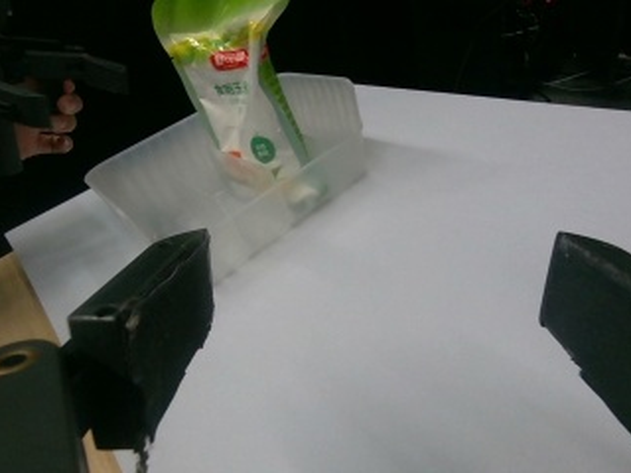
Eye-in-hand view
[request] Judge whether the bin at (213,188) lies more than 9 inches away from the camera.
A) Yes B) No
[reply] A
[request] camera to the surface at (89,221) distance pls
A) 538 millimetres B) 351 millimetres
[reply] A
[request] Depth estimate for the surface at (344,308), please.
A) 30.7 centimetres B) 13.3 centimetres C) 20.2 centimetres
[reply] A
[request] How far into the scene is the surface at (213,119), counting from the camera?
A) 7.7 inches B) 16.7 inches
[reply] B
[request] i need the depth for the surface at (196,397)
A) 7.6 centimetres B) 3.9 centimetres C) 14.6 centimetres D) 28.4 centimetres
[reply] D
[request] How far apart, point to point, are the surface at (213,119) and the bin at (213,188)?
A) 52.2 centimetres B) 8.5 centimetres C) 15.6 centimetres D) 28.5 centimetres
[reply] B
